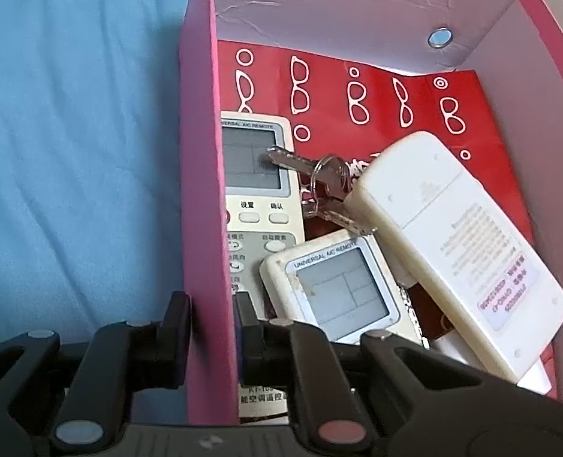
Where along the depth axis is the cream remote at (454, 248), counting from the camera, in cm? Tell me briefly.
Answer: Its depth is about 18.6 centimeters.
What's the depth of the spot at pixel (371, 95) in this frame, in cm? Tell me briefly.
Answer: Close to 26.0 centimeters.
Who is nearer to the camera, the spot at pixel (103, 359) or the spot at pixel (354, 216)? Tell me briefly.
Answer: The spot at pixel (103, 359) is closest.
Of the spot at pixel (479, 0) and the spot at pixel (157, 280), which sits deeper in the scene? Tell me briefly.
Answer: That's the spot at pixel (479, 0).
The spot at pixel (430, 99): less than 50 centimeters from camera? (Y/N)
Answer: Y
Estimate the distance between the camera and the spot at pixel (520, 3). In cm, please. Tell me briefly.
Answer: It's 22.8 centimeters away.
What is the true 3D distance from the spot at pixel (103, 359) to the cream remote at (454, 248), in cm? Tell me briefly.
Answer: Just about 15.4 centimeters.
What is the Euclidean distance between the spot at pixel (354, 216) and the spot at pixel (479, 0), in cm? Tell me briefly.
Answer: Straight line: 16.7 centimeters.
